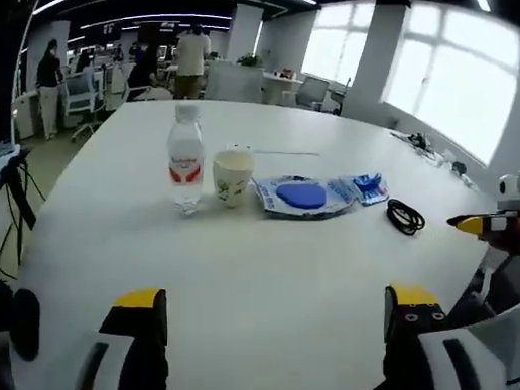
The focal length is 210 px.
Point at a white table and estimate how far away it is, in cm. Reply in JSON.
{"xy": [249, 260], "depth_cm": 29.3}
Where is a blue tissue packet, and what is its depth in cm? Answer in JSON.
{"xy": [366, 186], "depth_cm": 51.2}
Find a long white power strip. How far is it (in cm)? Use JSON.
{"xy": [269, 151], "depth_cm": 60.1}
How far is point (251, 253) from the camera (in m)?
0.304
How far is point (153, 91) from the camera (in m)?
2.022
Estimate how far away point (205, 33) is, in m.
2.017
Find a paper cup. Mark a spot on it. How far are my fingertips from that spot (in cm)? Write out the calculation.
Where the fingertips would meet: at (271, 279), depth ≈ 12.4 cm
Paper cup: at (233, 177), depth ≈ 33.0 cm
Ahead = object depth - fingertip depth = 33.0 - 12.4 = 20.6 cm
Right of the fingertips ≈ -6.4 cm
Down from the fingertips ≈ -8.1 cm
Straight-line distance = sqrt(ahead^2 + right^2 + down^2) = sqrt(20.6^2 + (-6.4)^2 + (-8.1)^2) = 23.0 cm
